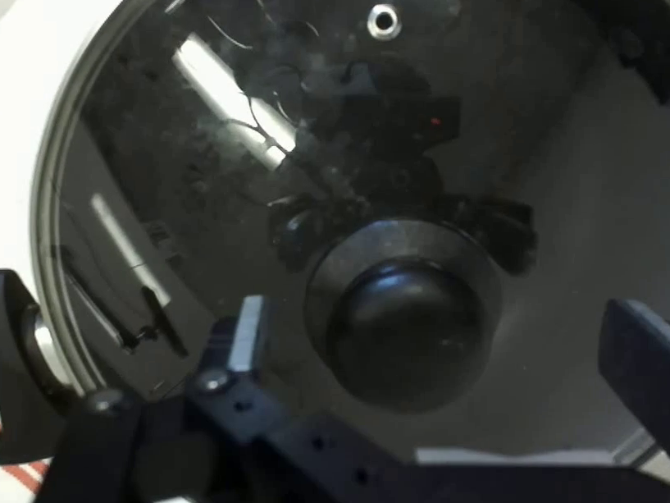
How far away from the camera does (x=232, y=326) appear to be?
5.58 inches

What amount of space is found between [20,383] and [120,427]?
17.3 centimetres

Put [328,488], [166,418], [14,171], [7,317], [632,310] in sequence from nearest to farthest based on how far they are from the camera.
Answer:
[328,488] → [166,418] → [632,310] → [7,317] → [14,171]

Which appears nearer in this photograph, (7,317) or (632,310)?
(632,310)

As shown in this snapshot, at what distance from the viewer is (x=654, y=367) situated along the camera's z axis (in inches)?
5.44

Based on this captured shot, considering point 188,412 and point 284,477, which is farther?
point 188,412

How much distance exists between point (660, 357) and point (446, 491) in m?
0.08

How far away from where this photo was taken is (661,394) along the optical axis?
0.14 m

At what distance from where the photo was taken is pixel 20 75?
296 millimetres

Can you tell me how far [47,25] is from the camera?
28.6cm

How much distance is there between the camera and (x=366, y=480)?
8.4 centimetres

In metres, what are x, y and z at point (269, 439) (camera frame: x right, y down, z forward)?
(-0.010, 0.029, 0.092)

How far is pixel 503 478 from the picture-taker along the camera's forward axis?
0.09 m

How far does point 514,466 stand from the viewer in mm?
96

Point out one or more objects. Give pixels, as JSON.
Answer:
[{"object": "glass lid", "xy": [615, 161]}]

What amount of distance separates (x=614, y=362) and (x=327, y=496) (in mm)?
103

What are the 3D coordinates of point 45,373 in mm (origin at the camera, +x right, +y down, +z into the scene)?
(-120, 51, 247)
